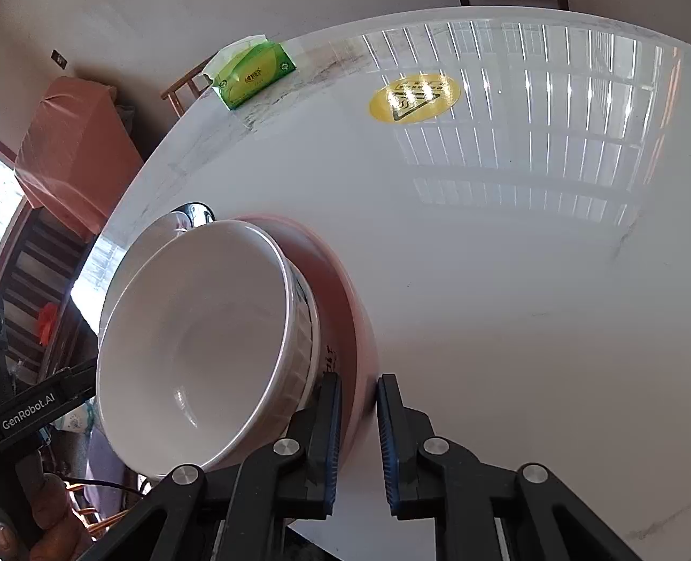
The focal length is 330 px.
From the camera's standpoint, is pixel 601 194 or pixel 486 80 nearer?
pixel 601 194

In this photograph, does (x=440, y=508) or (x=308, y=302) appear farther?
(x=308, y=302)

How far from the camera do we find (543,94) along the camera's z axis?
0.754ft

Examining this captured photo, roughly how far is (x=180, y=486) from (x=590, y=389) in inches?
7.03

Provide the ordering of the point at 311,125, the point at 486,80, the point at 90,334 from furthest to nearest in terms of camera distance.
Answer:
the point at 90,334
the point at 311,125
the point at 486,80

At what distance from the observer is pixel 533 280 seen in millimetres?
168

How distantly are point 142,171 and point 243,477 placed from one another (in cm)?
72.5

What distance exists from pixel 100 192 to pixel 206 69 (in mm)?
1851

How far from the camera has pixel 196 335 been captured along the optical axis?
0.159 metres

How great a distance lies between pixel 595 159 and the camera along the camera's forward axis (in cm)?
18.0

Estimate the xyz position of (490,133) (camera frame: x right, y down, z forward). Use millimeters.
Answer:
(117, -122, 231)

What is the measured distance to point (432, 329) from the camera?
7.18 inches

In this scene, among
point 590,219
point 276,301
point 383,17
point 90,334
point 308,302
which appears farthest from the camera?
point 90,334

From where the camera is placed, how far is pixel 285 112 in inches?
15.31

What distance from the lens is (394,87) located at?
0.316m

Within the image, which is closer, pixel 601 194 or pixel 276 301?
pixel 276 301

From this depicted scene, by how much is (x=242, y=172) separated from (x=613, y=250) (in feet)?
1.196

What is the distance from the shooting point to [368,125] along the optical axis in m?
0.298

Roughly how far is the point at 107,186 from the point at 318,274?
2300mm

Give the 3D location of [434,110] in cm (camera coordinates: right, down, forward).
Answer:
(8.1, -16.0, 27.1)

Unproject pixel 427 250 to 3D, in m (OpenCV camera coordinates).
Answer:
(0.053, -0.020, 0.207)

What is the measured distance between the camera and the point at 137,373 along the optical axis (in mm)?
140

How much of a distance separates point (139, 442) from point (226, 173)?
339mm
